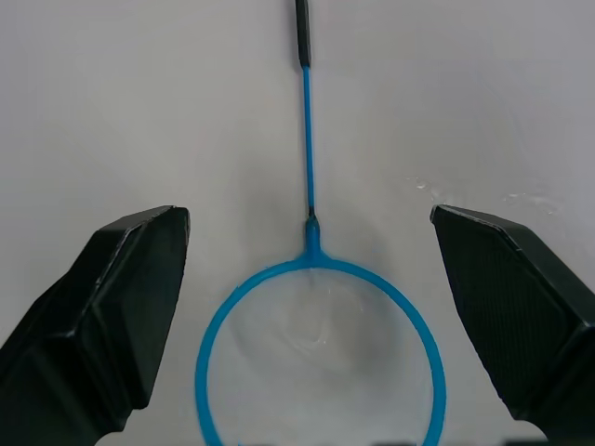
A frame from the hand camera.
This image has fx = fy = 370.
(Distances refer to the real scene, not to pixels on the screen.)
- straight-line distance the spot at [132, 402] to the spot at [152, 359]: 8 millimetres
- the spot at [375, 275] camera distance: 139 millimetres
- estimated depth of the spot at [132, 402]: 67 millimetres
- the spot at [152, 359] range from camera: 72 millimetres
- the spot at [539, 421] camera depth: 62 millimetres
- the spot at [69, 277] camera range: 61 millimetres
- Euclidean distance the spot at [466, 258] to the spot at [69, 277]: 80 millimetres
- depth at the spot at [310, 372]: 138 millimetres
